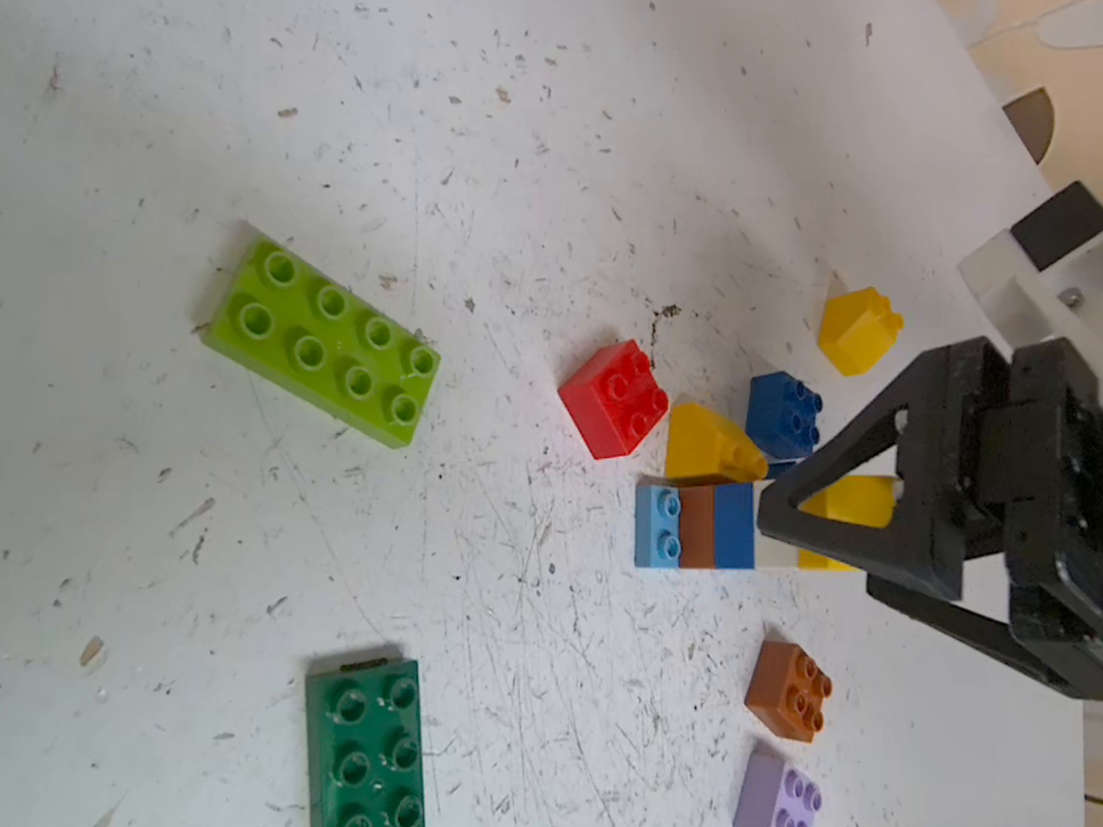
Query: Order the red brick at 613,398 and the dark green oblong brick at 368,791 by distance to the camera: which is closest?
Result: The dark green oblong brick.
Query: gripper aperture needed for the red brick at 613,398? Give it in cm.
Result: ~3.6 centimeters.
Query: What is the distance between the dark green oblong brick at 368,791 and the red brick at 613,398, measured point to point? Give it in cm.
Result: ~14.6 centimeters.
